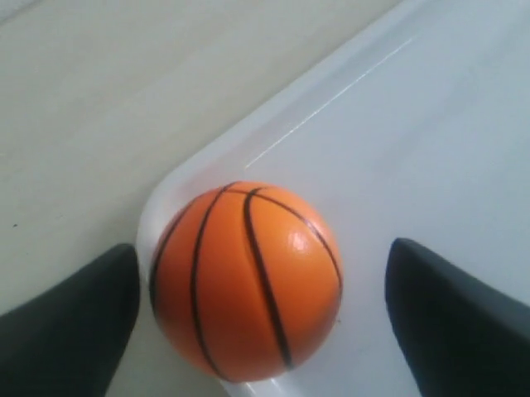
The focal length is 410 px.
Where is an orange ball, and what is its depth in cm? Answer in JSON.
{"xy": [247, 282], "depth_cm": 10.3}
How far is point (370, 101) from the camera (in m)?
0.185
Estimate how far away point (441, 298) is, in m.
0.091
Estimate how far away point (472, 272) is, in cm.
17.0
